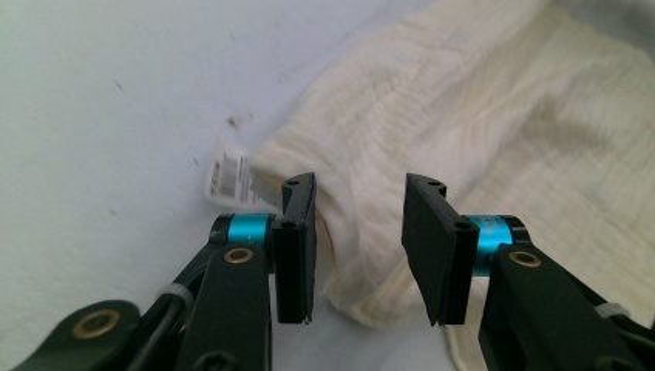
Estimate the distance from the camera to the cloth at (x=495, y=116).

Depth: 192 millimetres.

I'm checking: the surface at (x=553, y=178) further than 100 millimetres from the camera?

yep

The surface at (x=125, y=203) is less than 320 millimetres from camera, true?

yep

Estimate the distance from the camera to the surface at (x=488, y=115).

Roughly 193 millimetres from the viewpoint.

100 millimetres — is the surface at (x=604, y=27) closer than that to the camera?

nope

